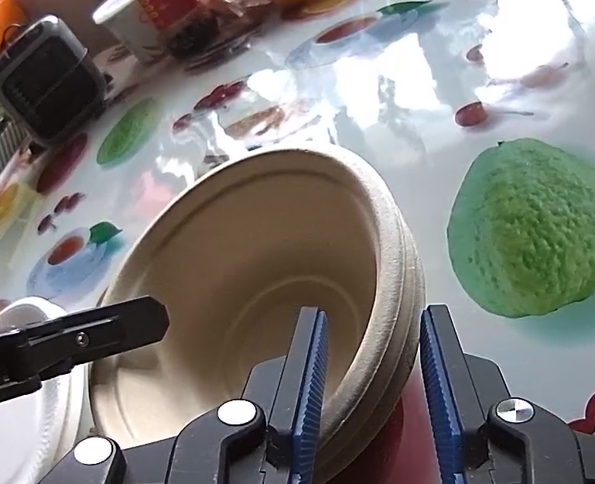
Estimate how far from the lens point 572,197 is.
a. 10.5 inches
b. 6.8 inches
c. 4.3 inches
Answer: b.
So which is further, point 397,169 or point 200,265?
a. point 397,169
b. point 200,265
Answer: a.
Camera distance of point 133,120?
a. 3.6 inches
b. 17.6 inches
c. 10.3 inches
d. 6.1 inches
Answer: b.
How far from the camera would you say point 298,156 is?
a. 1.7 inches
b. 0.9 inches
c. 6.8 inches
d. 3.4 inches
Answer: c.
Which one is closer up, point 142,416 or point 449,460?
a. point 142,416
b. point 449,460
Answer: b.
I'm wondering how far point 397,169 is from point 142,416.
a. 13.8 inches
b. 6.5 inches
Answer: b.
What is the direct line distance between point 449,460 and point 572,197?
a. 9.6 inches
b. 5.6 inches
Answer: b.
